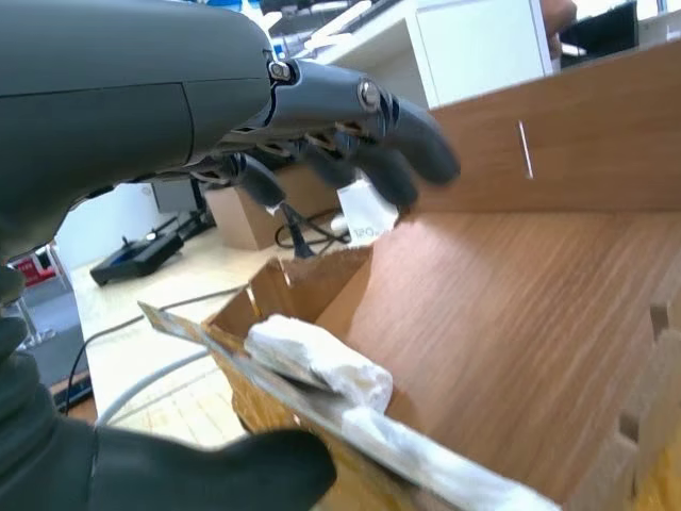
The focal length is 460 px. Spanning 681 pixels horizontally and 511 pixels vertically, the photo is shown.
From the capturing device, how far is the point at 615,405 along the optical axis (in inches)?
5.56

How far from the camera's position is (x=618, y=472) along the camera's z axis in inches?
3.22

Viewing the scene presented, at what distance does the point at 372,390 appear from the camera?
196 millimetres

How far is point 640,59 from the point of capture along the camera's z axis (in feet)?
0.56
